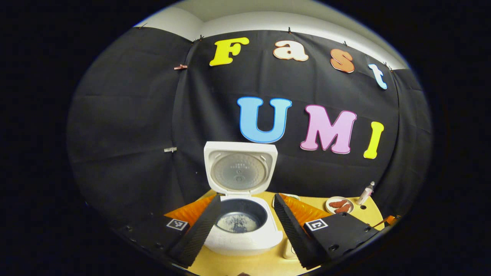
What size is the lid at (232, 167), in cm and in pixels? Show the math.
True size ≈ 24.0 cm
Edges: (205, 167), (273, 169)
Size in pixels = sqrt((273 - 205)^2 + (169 - 167)^2) = 68 px
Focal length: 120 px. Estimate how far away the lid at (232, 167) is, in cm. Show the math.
Depth = focal length * true size / size in pixels = 120 * 24.0 / 68 = 42.4 cm
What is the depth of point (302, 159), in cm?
67.9
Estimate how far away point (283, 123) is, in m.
0.690
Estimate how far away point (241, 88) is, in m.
0.719
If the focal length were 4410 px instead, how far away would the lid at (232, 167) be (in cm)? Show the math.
Depth = focal length * true size / size in pixels = 4410 * 24.0 / 68 = 1556.5 cm
